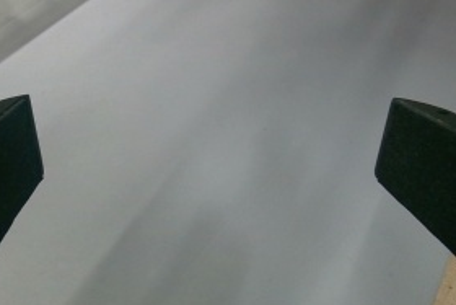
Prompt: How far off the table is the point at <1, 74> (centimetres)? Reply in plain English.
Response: It's 0.0 cm up.

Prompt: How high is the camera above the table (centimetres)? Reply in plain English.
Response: It's 13.7 cm up.

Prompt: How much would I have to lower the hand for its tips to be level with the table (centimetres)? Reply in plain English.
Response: I'd estimate 4.0 cm.

